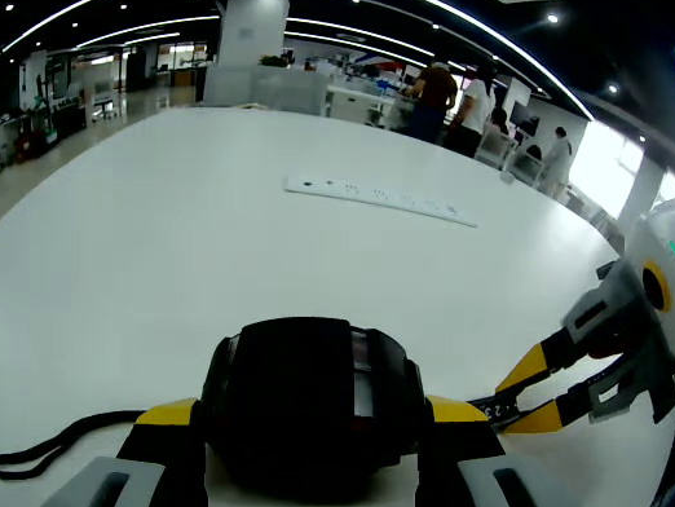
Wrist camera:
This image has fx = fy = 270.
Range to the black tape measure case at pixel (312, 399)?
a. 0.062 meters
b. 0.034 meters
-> a.
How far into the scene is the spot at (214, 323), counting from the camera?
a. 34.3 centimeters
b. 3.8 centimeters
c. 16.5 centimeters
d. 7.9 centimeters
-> c.
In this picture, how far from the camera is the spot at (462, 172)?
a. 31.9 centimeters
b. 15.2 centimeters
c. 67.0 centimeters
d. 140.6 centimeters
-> c.
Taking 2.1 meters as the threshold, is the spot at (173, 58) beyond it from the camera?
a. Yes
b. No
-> a.
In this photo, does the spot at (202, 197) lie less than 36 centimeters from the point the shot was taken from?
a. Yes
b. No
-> a.
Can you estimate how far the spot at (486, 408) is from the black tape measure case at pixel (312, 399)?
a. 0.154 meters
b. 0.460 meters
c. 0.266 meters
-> a.
